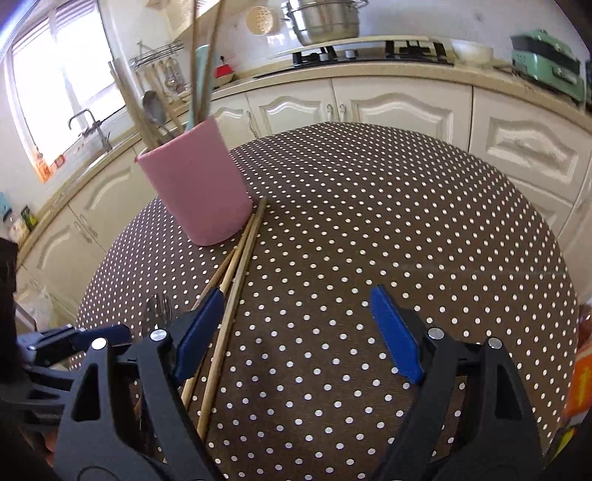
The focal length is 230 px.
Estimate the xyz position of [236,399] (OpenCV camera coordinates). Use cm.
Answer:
(-3.6, 10.2, 10.3)

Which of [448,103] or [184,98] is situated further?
[184,98]

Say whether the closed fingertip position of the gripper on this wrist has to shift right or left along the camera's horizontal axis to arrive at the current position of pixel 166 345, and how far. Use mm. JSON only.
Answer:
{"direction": "left", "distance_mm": 47}

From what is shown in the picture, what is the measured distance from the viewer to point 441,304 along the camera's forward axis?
0.12 m

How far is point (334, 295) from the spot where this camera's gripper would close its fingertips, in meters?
0.03

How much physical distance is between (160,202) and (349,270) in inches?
12.07

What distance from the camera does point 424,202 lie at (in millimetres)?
179

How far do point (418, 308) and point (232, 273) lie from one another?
137 mm

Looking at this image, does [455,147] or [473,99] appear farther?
[473,99]

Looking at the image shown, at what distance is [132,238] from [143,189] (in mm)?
843

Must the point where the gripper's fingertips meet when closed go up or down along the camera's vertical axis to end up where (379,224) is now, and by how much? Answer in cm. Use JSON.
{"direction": "up", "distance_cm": 3.9}

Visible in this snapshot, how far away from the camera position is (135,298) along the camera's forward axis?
18.2 centimetres

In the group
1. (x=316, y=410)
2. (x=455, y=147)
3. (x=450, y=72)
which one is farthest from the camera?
(x=450, y=72)

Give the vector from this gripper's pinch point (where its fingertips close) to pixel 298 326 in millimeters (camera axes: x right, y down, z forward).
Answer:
(-1, 24, 3)

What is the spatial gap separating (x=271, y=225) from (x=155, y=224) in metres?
0.18

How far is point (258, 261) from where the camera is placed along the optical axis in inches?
7.07

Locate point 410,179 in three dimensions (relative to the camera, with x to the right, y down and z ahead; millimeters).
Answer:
(112, -49, 204)

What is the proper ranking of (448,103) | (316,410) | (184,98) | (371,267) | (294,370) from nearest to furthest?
(316,410) < (294,370) < (371,267) < (448,103) < (184,98)

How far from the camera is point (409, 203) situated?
182mm

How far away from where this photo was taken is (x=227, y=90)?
81.7 cm

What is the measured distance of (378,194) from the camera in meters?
0.20

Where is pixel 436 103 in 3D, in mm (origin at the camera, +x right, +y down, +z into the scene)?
(340, -307, 419)

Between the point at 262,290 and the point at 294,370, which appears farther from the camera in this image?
the point at 262,290

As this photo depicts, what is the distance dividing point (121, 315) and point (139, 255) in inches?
3.37

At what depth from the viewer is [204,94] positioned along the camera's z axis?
0.15 meters

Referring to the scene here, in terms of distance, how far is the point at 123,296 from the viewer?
0.19 meters

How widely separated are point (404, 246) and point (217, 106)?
109.4cm
